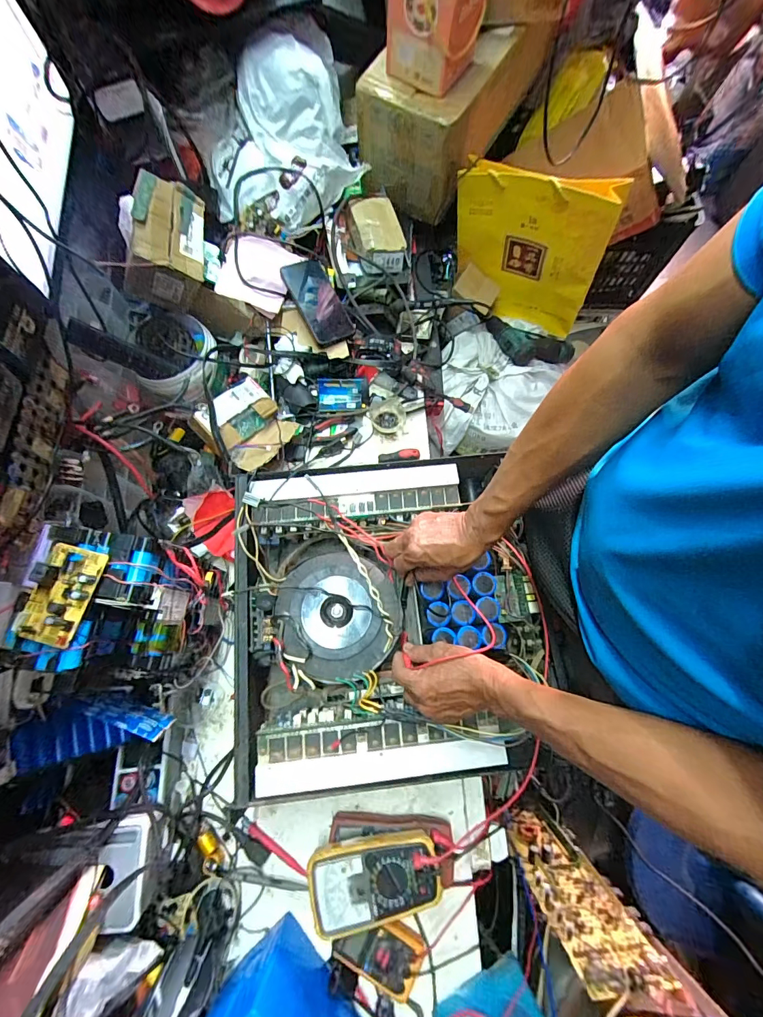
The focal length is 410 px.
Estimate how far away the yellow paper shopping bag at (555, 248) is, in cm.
84.9
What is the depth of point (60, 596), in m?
0.39
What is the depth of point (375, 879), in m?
0.50
